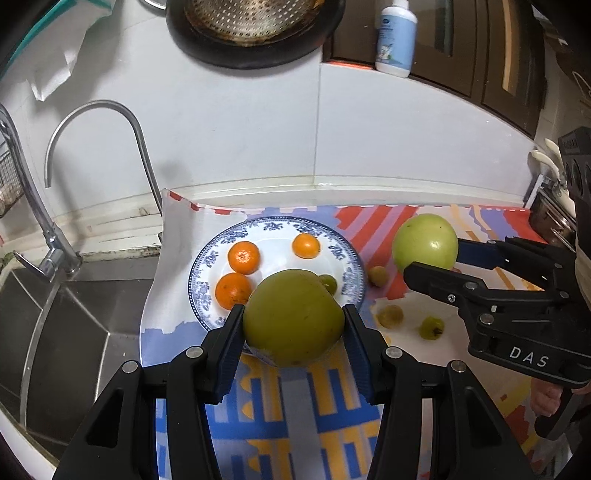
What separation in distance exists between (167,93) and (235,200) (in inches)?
8.06

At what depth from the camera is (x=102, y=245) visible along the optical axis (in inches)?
12.68

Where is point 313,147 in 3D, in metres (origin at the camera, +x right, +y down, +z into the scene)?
(0.027, -0.143, 0.332)

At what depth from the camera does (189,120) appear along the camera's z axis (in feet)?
0.891

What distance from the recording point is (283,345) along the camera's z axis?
87 millimetres

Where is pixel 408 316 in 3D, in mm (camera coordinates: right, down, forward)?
(136, 91, 240)

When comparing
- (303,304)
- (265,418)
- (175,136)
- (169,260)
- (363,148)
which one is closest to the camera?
(303,304)

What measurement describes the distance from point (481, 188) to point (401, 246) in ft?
1.623

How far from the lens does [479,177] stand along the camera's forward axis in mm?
395

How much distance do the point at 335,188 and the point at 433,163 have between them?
20.8cm

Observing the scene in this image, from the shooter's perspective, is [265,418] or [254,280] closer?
[265,418]

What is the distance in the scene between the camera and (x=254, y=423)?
0.497 feet

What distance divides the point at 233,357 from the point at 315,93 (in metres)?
0.323

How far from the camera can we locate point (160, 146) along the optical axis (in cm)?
28.7

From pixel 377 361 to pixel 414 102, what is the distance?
15.07 inches

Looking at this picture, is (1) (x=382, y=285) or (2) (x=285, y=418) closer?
(2) (x=285, y=418)

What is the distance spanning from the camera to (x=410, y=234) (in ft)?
0.444

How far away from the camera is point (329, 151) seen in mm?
339

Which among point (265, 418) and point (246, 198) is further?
point (246, 198)

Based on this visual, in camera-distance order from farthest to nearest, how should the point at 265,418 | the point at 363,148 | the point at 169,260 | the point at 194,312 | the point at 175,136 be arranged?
the point at 363,148, the point at 175,136, the point at 169,260, the point at 194,312, the point at 265,418

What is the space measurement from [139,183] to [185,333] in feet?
0.874

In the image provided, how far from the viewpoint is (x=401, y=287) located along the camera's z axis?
0.273m

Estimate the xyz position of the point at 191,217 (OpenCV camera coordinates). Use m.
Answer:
(-0.154, -0.034, 0.313)
